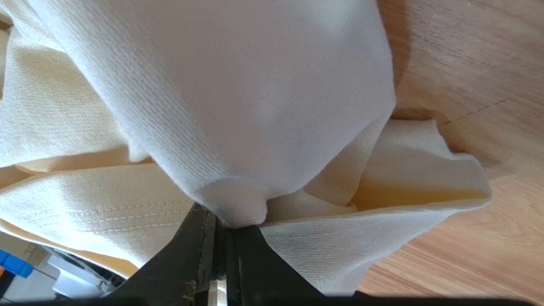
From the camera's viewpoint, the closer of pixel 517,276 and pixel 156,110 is pixel 156,110.
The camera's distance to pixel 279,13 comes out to 0.093 m.
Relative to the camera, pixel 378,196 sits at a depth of 0.144 m.
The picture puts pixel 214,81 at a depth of 0.094 m.
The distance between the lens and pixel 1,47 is 0.150 m.
